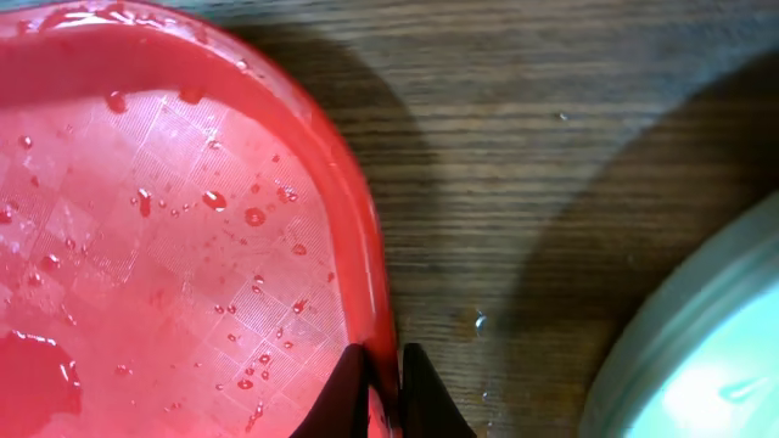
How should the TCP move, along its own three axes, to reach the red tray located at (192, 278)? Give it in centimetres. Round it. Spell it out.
left by five centimetres; up by two centimetres; forward by one centimetre
